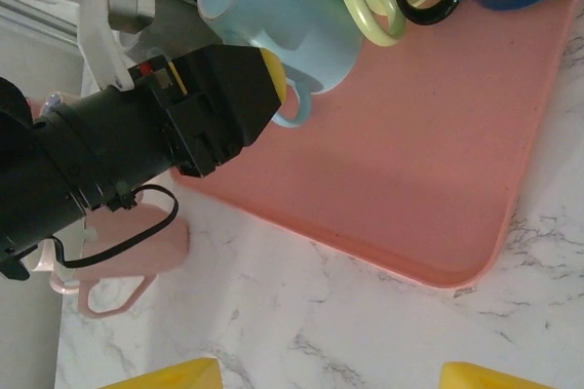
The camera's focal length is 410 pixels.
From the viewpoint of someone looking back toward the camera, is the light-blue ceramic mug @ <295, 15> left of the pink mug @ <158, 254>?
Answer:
yes
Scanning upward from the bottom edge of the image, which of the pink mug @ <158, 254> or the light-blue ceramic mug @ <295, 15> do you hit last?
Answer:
the light-blue ceramic mug
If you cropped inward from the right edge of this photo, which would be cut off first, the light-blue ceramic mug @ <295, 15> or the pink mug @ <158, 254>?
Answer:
the light-blue ceramic mug
